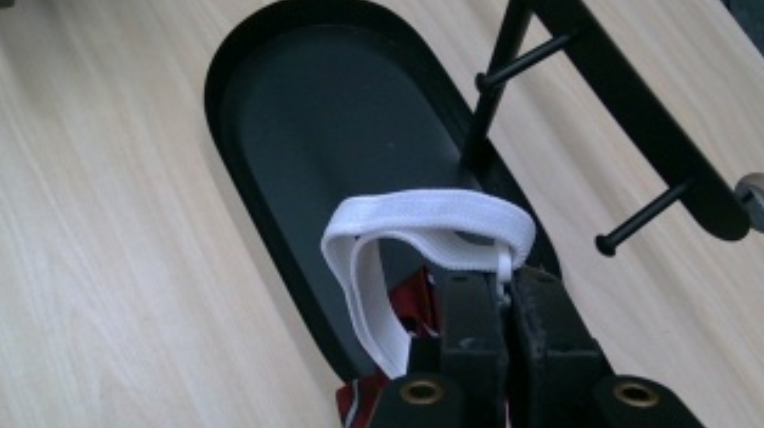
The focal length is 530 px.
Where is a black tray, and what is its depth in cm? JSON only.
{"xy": [339, 113], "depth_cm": 36.7}
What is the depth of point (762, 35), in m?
1.300
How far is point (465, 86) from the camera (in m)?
0.388
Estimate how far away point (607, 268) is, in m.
0.364
